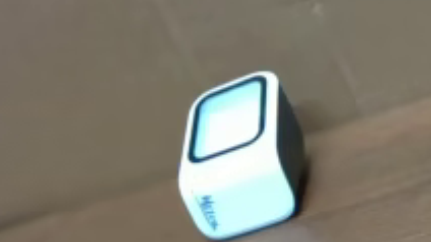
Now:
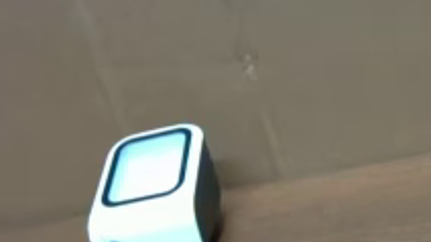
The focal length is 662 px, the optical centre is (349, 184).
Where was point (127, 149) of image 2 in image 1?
[206, 104]
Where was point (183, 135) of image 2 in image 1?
[259, 83]
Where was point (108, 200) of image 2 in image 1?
[194, 156]
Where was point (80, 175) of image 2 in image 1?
[167, 136]
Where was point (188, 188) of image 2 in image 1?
[269, 135]
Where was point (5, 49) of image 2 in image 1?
[79, 23]
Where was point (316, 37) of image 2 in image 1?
out of view
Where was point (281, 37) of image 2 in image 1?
out of view
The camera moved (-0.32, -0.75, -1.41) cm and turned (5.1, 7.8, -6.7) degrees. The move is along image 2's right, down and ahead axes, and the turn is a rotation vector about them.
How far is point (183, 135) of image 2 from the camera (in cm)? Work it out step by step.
In image 1: (259, 83)
Lens distortion: small
Corrected for the turn = (259, 83) rotated by (-5.1, -7.8, 6.7) degrees = (176, 125)
Parallax in y = 125 - 135 = -10 px
Pixels from centre = 125 - 184 = -59 px
Depth = (focal length * move down - pixels from centre * move ahead) / parallax = (662 * (-0.75) - (-59) * (-1.41)) / (-10) = (-496.5 - 83.19) / (-10) = -579.69 / (-10) = 58.0 cm
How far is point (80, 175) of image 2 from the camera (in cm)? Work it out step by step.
In image 1: (167, 136)
Lens distortion: small
Corrected for the turn = (167, 136) rotated by (-5.1, -7.8, 6.7) degrees = (71, 167)
Parallax in x = 71 - 80 = -9 px, too small to triangulate
Depth by eye ~ 69.4 cm
